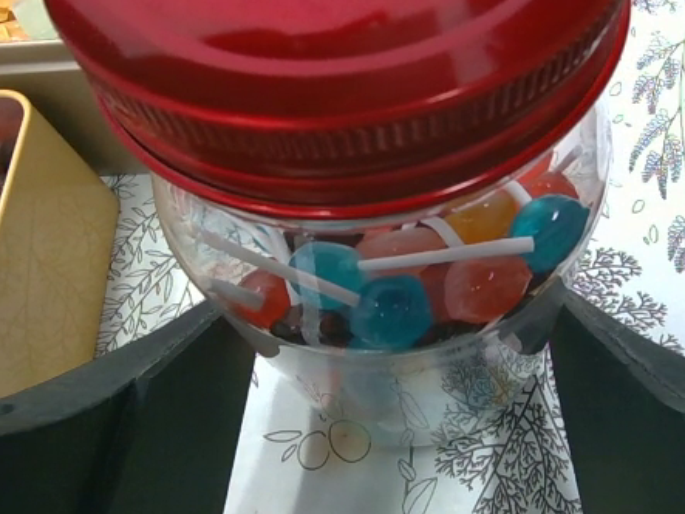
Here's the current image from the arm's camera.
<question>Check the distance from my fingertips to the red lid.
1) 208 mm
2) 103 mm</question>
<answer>2) 103 mm</answer>
